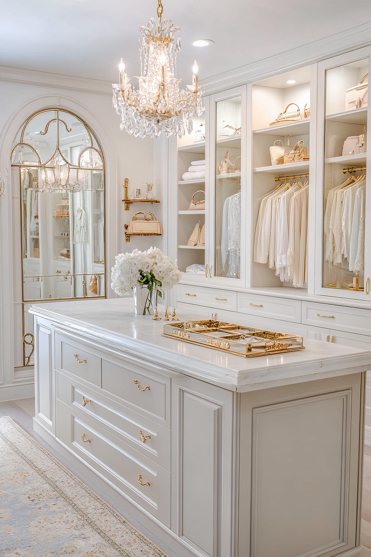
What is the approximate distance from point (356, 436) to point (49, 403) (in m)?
2.14

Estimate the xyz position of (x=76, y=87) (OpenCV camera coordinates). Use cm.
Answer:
(-104, -182, 496)

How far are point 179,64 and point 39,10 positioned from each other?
1409 mm

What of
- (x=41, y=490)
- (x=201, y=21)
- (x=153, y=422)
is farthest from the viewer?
(x=201, y=21)

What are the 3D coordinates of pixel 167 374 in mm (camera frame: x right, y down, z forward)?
(-75, 409, 2215)

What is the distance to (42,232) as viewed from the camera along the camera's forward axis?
4.91 m

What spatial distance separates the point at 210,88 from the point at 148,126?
2.37 m

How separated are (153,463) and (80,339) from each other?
0.92m

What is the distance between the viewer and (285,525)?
79.1 inches

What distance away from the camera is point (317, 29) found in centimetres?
364

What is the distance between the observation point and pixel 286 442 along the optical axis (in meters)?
2.01

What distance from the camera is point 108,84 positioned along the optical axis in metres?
5.09

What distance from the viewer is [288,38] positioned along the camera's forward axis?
3822 mm

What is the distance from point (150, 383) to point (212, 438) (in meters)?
0.50

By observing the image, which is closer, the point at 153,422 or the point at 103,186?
the point at 153,422

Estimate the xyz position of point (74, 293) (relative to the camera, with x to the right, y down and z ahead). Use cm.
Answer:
(-111, 15, 516)

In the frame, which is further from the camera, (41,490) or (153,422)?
(41,490)

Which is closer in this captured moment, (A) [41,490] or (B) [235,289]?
(A) [41,490]

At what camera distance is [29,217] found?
15.8 feet

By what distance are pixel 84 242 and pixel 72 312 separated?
202 cm

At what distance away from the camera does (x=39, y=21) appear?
3.53 meters

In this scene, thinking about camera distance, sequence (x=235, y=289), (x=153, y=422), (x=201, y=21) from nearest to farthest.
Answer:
(x=153, y=422) < (x=201, y=21) < (x=235, y=289)

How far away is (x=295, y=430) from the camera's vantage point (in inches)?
80.0
